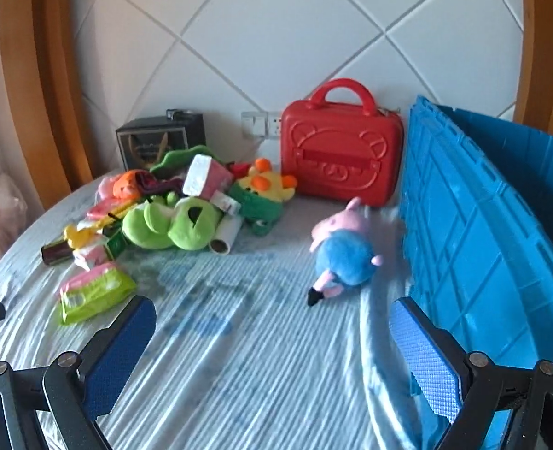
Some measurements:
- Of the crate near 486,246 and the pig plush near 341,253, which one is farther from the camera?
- The pig plush.
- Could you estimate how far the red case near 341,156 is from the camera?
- 62.8 cm.
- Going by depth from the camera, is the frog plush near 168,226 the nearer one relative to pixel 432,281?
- No.
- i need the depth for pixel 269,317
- 44.8 cm.
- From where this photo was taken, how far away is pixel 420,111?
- 40.9 cm.
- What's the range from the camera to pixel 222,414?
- 31.4 cm.
